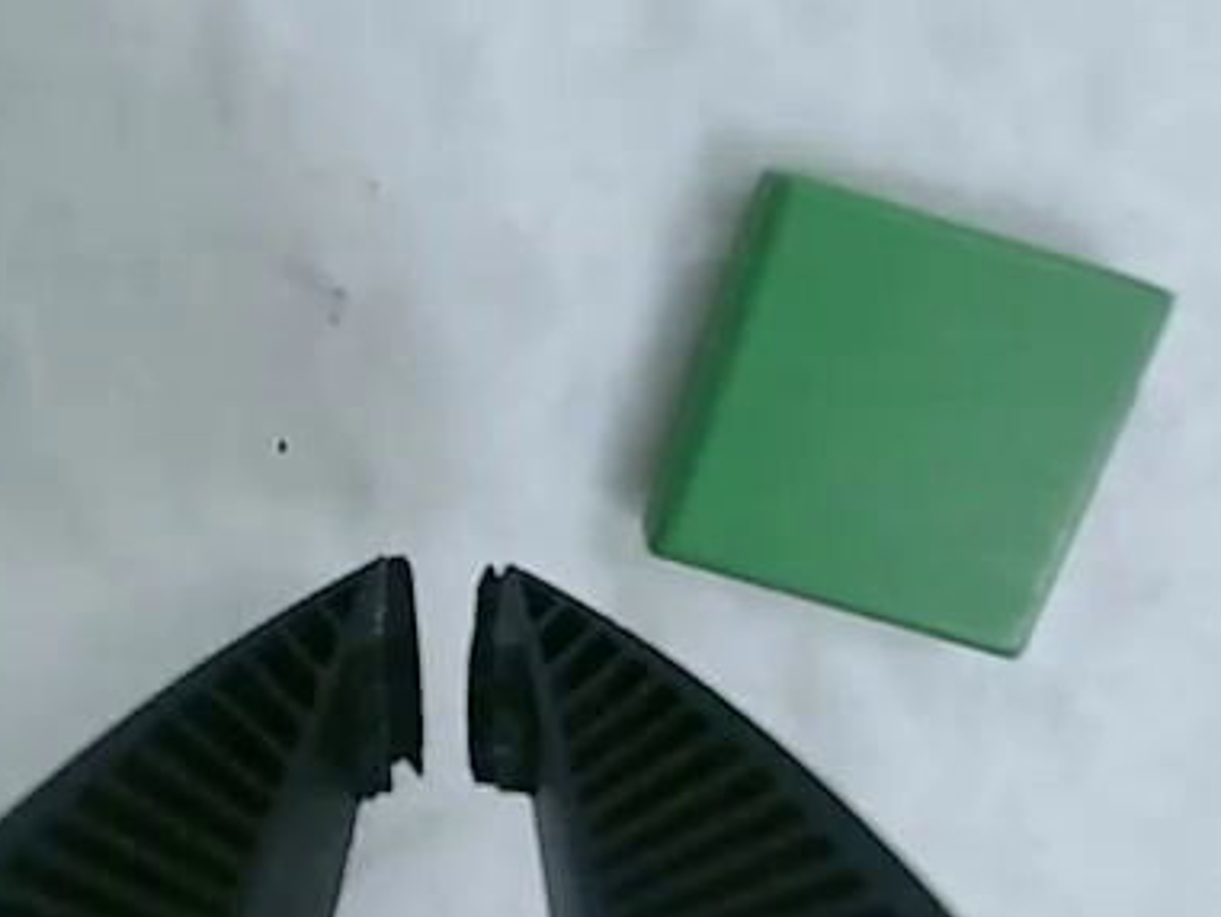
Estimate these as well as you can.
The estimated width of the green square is 3.7 cm.
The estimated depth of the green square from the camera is 12.6 cm.
